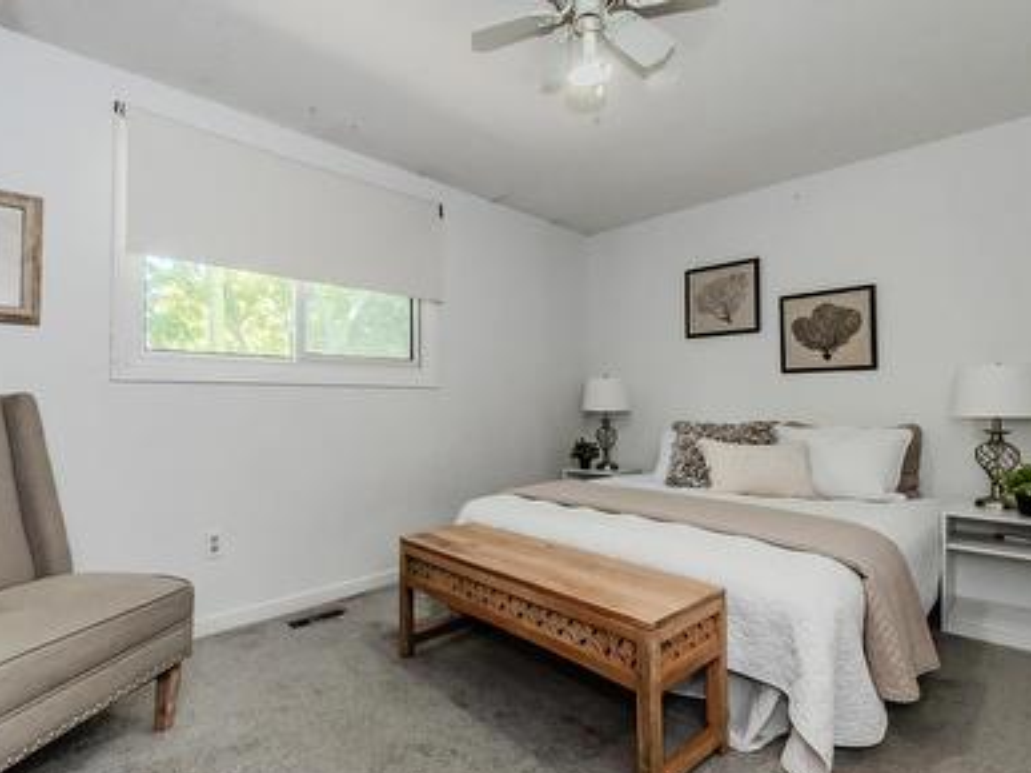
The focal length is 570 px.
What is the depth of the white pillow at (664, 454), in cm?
350.3
